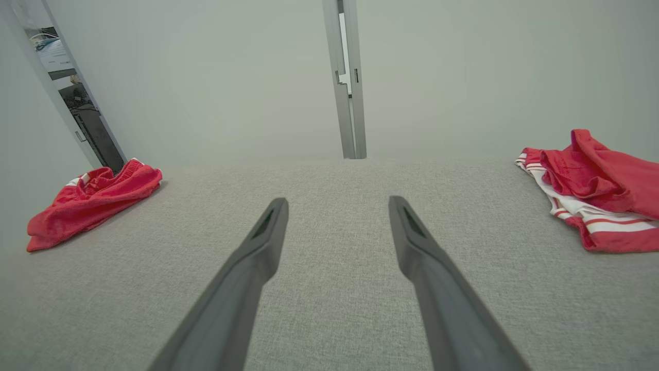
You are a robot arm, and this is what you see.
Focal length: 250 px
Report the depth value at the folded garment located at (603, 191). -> 24.4 cm.
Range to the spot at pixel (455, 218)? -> 29.4 cm.
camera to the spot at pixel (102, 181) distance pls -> 46.0 cm.
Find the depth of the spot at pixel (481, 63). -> 60.9 cm.
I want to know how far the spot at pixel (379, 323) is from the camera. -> 20.5 cm.
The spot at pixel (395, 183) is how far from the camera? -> 38.4 cm.
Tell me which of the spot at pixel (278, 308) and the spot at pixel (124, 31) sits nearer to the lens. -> The spot at pixel (278, 308).
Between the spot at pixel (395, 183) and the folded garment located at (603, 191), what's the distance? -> 22.6 cm.
